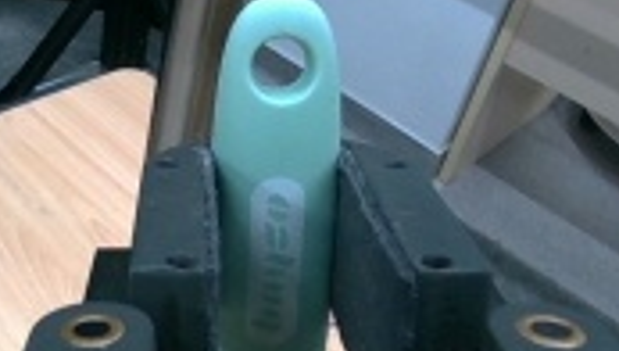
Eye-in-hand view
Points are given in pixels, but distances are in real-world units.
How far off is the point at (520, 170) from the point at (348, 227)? Approximately 189.7 cm.
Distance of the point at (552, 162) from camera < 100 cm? No.
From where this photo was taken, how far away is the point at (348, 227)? Approximately 9.7 cm.
